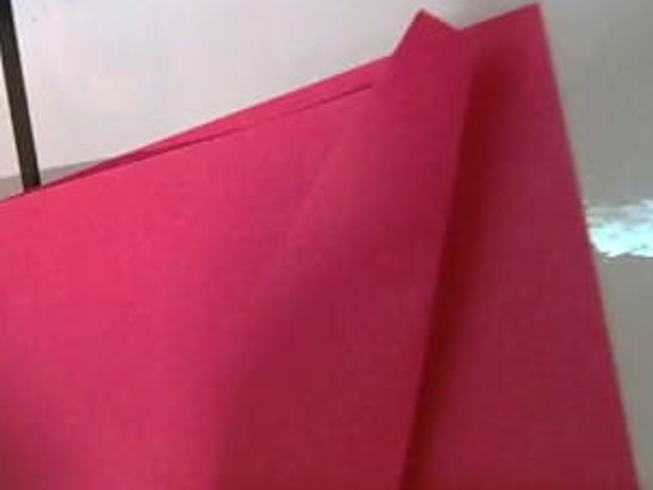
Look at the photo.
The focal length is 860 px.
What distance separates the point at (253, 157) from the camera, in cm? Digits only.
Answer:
8.2
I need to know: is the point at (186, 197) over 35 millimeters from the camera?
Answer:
Yep
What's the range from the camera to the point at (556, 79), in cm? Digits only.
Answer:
6.6
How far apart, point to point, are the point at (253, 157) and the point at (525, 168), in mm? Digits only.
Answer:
26
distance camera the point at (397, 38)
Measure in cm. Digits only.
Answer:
7.3
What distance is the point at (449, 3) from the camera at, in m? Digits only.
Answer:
0.070
